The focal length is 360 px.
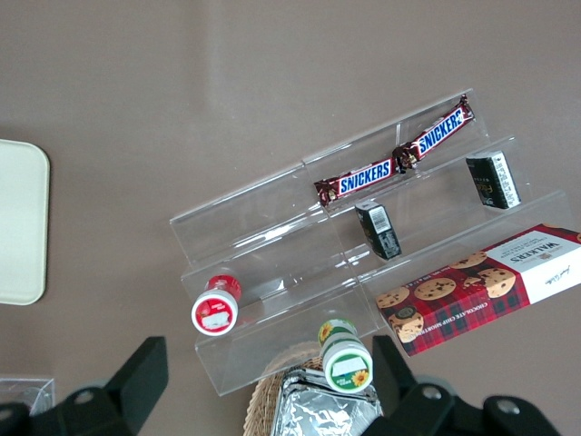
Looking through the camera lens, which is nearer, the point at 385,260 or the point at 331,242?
the point at 385,260

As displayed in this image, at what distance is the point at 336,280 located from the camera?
568 mm

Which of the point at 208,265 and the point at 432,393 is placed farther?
the point at 208,265

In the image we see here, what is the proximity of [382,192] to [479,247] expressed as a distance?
0.163 m

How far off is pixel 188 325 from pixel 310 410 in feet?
0.759

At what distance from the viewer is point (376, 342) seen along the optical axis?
0.130 metres

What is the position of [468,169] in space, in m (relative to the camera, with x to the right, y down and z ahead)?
(0.272, -0.072, 0.569)

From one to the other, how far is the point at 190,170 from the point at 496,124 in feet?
1.612

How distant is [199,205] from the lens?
0.566 meters

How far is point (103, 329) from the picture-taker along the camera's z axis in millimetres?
585

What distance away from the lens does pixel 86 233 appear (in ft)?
1.850

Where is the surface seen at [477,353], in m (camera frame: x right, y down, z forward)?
(0.314, 0.239, 0.626)

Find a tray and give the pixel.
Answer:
(20,222)

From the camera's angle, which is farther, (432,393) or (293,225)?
(293,225)

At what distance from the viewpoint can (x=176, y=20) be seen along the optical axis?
0.532 meters

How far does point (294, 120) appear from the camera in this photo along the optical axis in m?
0.560

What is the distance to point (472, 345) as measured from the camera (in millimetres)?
622

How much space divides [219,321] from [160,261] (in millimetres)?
229
